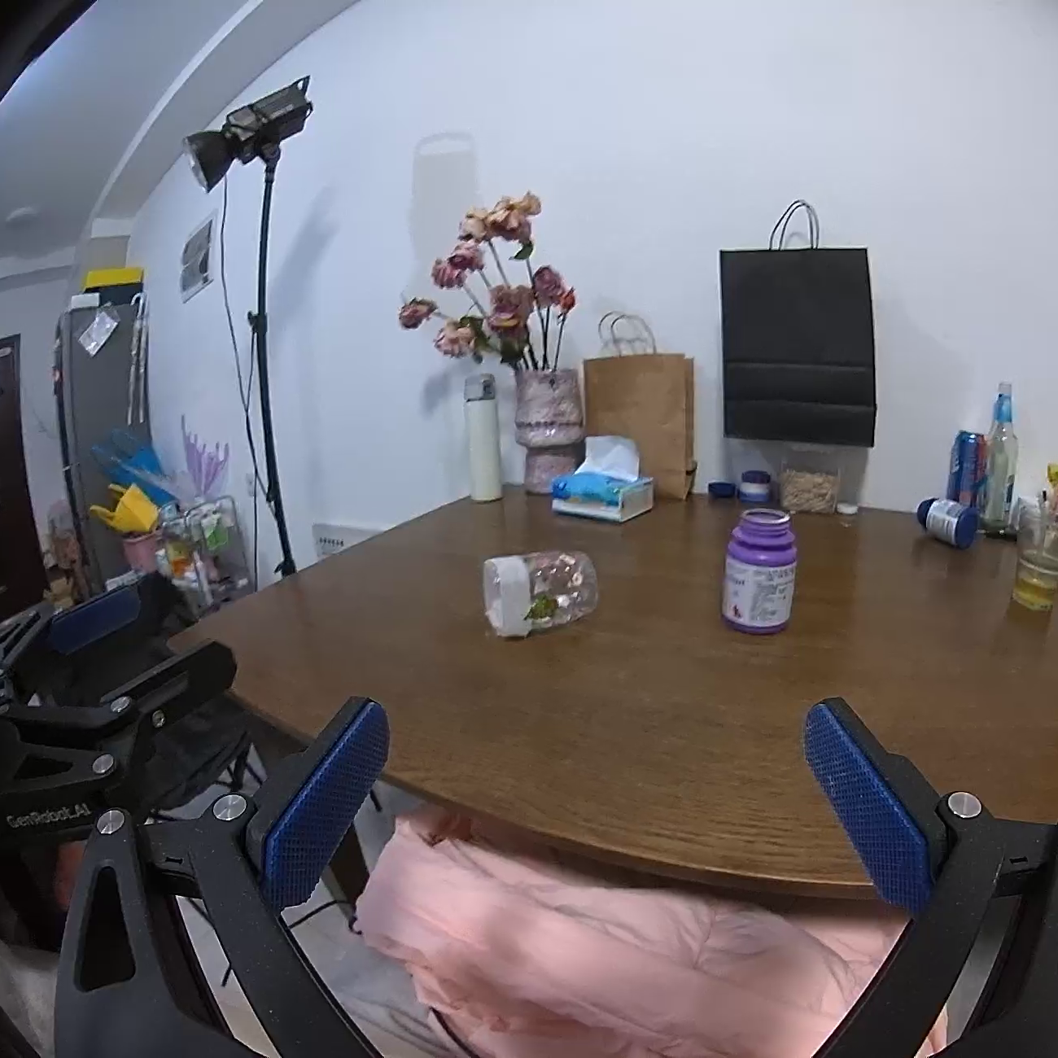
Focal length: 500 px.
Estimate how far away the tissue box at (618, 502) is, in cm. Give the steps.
Real size: about 14.2 cm
Edges: (565, 514), (653, 495)
Size in pixels = sqrt((653 - 565)^2 + (514 - 495)^2) = 90 px
Depth = focal length * real size / size in pixels = 500 * 14.2 / 90 = 78.9 cm
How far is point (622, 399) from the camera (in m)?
0.892
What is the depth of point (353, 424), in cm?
122.6
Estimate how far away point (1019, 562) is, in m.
0.428
